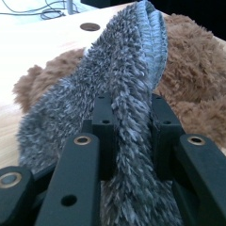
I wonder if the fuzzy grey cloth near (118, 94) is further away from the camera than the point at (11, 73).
No

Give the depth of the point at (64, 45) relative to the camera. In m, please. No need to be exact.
About 0.42 m

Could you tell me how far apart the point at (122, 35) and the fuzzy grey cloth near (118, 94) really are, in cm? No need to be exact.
About 5 cm

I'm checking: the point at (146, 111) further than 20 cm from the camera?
No

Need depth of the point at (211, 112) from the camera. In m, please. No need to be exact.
About 0.20 m

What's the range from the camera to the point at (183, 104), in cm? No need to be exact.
About 21 cm

